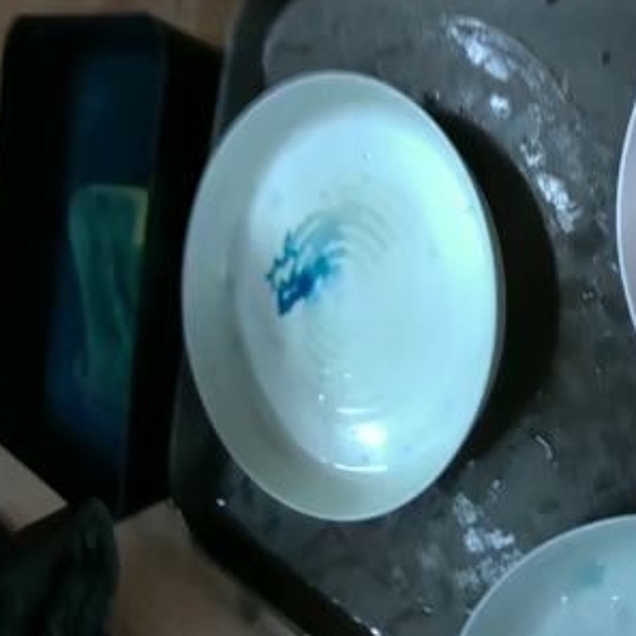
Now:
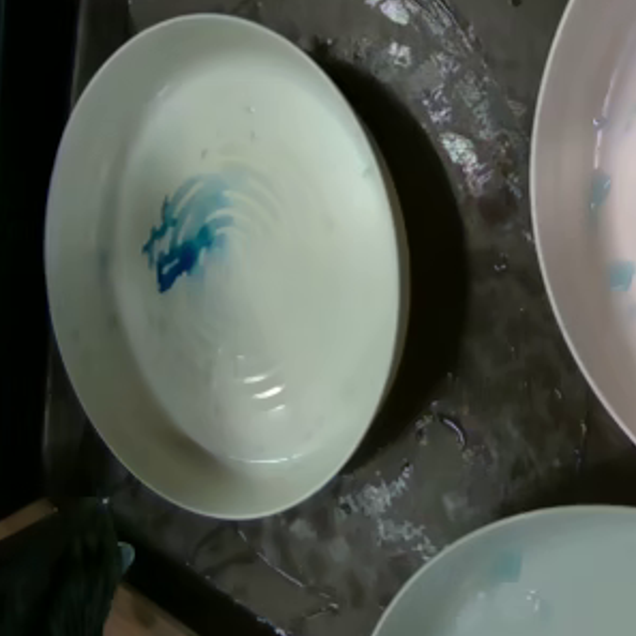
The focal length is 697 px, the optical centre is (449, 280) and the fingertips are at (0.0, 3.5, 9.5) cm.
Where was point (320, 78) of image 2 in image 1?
[429, 126]
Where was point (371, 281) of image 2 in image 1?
[470, 306]
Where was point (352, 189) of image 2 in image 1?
[455, 224]
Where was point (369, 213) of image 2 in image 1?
[470, 245]
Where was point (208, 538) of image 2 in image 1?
[314, 541]
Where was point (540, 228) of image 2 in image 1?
[625, 258]
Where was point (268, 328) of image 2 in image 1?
[375, 348]
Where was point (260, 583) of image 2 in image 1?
[359, 585]
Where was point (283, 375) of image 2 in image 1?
[387, 391]
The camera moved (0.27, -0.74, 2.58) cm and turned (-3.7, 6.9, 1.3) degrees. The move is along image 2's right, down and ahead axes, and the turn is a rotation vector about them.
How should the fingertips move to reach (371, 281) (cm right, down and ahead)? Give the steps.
Match in image 1: (470, 306)
Lens distortion: small
Without the rotation = (470, 306) rotated by (3.7, -6.9, -1.3) degrees = (386, 261)
Disparity in y = 261 - 281 = -20 px
Pixels from centre = 261 - 280 = -19 px
Depth = (focal length * move down - pixels from centre * move ahead) / disparity = (697 * (-0.74) - (-19) * 2.58) / (-20) = (-515.78 - (-49.02)) / (-20) = -466.76 / (-20) = 23.3 cm
Right of the camera = (x - centre x) * depth / focal length = (371 - 449) * 23.3 / 697 = -2.6 cm
Down from the camera = (y - centre y) * depth / focal length = (281 - 280) * 23.3 / 697 = 0.0 cm
Offset = (right, down, depth) - fingertips = (-2.6, 0.0, 23.3) - (0.0, 3.5, 9.5) = (-2.6, -3.5, 13.8) cm
Between the fingers? no
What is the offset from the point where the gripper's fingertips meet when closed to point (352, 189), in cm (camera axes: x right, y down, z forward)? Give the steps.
Match in image 1: (455, 224)
Lens distortion: small
Without the rotation = (455, 224) rotated by (3.7, -6.9, -1.3) degrees = (369, 179)
Disparity in x = 369 - 352 = 17 px
Pixels from centre = 369 - 449 = -80 px
Depth = (focal length * move right - pixels from centre * move ahead) / disparity = (697 * 0.27 - (-80) * 2.58) / 17 = (188.19 - (-206.4)) / 17 = 394.59 / 17 = 23.2 cm
Right of the camera = (x - centre x) * depth / focal length = (352 - 449) * 23.2 / 697 = -3.2 cm
Down from the camera = (y - centre y) * depth / focal length = (189 - 280) * 23.2 / 697 = -3.0 cm
Offset = (right, down, depth) - fingertips = (-3.2, -3.0, 23.2) - (0.0, 3.5, 9.5) = (-3.2, -6.5, 13.7) cm
Between the fingers? no
